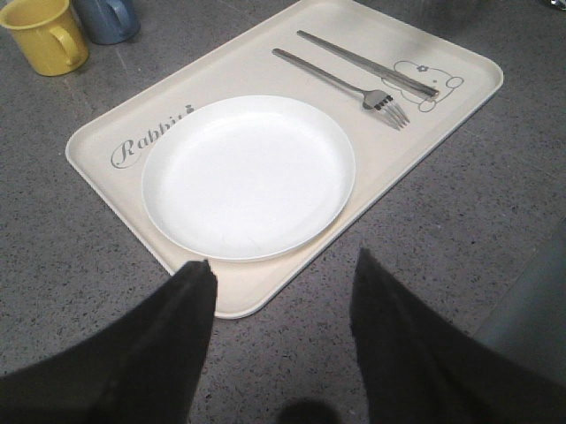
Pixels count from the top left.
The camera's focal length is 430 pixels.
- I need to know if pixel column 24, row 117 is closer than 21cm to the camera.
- No.
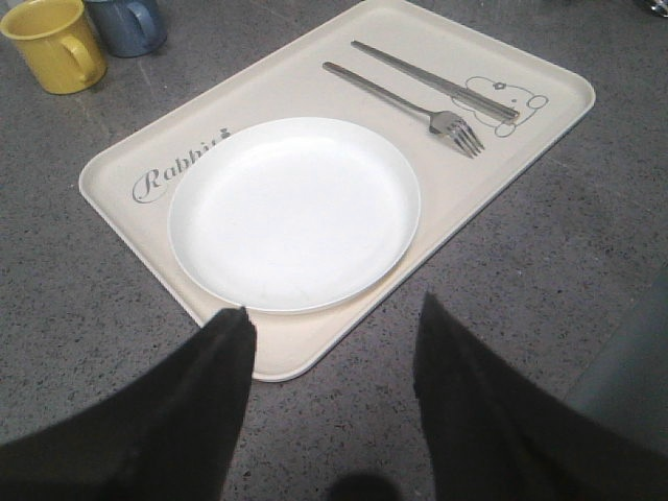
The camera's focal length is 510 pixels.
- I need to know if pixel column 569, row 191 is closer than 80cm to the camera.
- Yes.
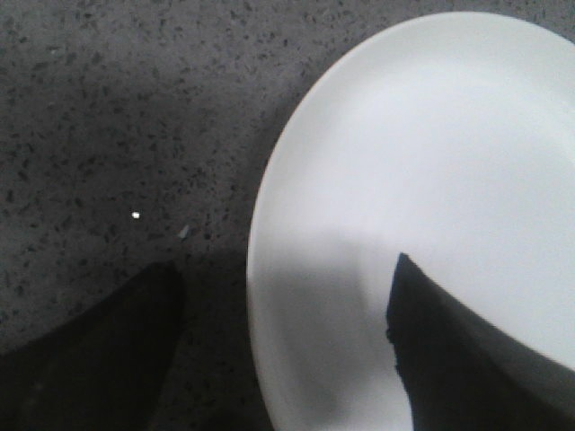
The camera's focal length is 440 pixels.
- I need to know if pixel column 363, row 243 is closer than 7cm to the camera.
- No.
